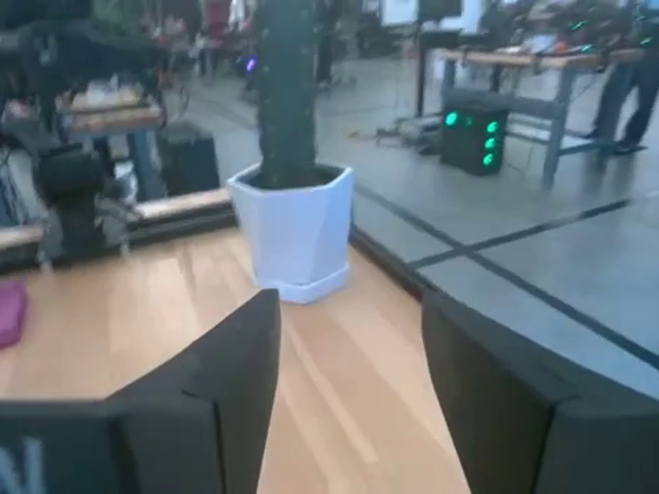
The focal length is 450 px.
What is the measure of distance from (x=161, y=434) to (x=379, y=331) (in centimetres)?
45.3

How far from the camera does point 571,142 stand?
360.7 centimetres

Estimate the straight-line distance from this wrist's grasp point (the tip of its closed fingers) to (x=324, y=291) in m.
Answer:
0.437

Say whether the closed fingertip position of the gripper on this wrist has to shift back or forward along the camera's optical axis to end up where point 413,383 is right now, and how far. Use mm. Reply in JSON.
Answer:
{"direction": "forward", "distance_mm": 302}

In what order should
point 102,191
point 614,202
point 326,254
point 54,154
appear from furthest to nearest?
point 614,202 > point 102,191 > point 54,154 > point 326,254

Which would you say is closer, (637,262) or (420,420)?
(420,420)

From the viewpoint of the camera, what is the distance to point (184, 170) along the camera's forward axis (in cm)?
246.6

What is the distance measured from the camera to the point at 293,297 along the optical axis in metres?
0.530

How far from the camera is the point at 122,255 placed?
667mm

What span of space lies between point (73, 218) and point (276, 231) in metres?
0.345

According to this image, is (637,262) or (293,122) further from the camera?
(637,262)

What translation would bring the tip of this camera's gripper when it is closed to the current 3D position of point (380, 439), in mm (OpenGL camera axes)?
(35, -136, -247)

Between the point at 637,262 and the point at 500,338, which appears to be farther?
the point at 637,262

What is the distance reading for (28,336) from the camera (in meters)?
0.494

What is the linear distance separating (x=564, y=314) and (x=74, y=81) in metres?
1.955

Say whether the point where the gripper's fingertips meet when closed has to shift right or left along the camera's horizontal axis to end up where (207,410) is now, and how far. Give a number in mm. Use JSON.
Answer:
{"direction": "left", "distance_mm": 22}

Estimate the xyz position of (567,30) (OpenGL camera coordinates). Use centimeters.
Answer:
(159.6, 145.1, -301.3)

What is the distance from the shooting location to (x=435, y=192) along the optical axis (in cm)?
319.1

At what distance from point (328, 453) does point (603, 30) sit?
3.587 m

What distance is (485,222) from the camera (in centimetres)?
272.0

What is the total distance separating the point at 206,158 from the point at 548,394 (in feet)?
8.572

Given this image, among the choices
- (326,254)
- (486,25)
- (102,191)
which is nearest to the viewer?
(326,254)

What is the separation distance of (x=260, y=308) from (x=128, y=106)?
7.363ft

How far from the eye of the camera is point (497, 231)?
2614 mm

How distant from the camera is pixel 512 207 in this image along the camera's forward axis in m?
2.905

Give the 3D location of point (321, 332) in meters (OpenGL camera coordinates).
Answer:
(-0.009, -0.094, -0.486)

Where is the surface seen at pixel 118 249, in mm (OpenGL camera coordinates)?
(-322, -3, -664)
